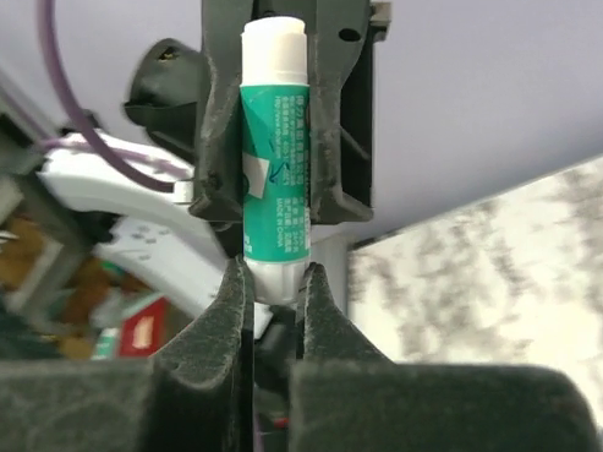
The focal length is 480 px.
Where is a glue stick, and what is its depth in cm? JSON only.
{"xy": [274, 83], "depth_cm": 12.0}
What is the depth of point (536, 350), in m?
0.514
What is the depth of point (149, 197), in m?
0.376
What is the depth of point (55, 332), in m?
2.282
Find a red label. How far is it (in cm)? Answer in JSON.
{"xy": [144, 328], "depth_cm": 94.3}
